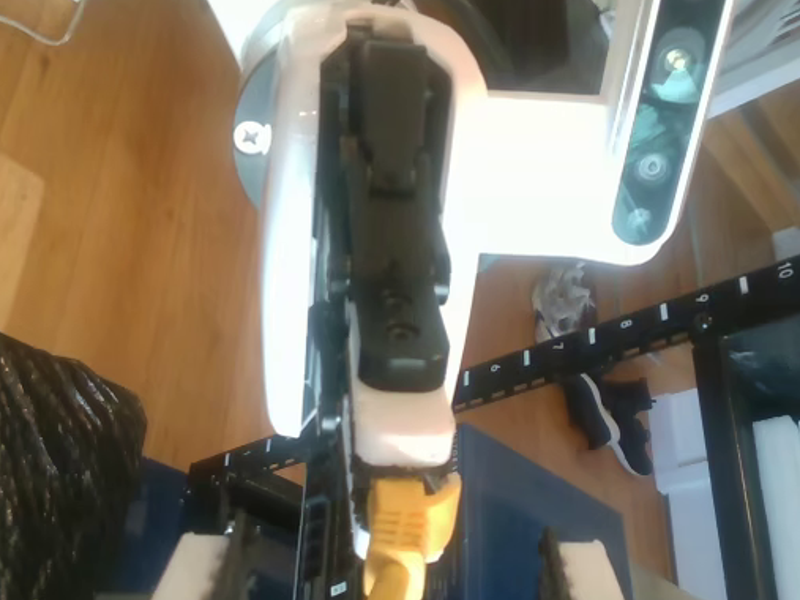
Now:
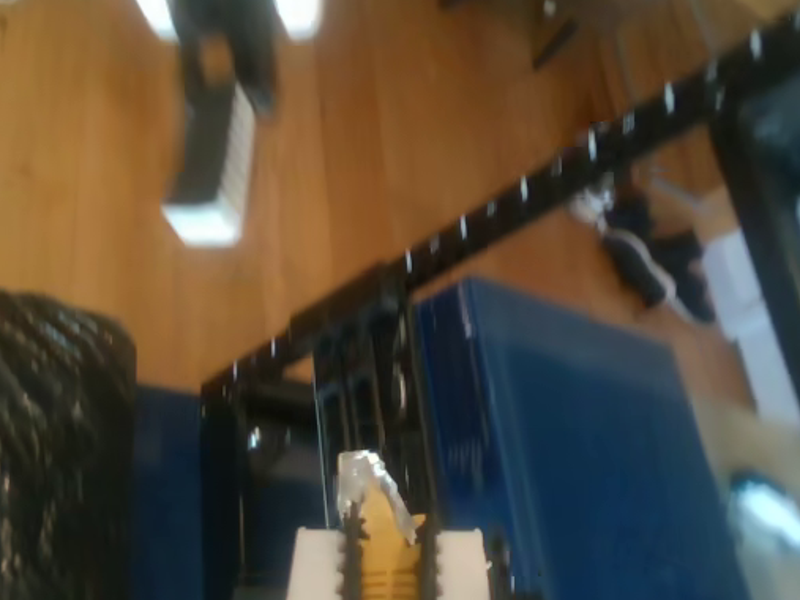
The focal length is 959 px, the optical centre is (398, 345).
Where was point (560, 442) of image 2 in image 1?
[518, 590]
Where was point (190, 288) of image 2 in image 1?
[166, 348]
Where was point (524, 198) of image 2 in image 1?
[525, 364]
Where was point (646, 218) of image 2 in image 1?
[603, 364]
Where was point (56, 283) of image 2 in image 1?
[40, 321]
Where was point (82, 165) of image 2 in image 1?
[90, 213]
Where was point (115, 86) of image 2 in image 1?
[136, 145]
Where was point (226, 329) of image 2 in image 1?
[192, 394]
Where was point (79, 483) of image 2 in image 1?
[76, 544]
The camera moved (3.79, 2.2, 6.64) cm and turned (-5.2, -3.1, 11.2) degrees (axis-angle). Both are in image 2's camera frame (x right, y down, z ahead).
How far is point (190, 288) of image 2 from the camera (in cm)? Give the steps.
Match in image 1: (166, 348)
Lens distortion: small
Corrected for the turn = (166, 348) rotated by (5.2, 3.1, -11.2) degrees = (216, 301)
Parallax in x = 216 - 190 = 26 px
Pixels from centre = 216 - 398 = -182 px
Depth = (focal length * move right - pixels from centre * move ahead) / parallax = (959 * 3.79 - (-182) * 6.64) / 26 = (3634.61 - (-1208.48)) / 26 = 4843.09 / 26 = 186.3 cm
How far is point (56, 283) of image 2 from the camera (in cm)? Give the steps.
Match in image 1: (40, 321)
Lens distortion: small
Corrected for the turn = (40, 321) rotated by (5.2, 3.1, -11.2) degrees = (90, 299)
Parallax in x = 90 - 56 = 34 px
Pixels from centre = 90 - 398 = -308 px
Depth = (focal length * move right - pixels from centre * move ahead) / parallax = (959 * 3.79 - (-308) * 6.64) / 34 = (3634.61 - (-2045.12)) / 34 = 5679.73 / 34 = 167.1 cm
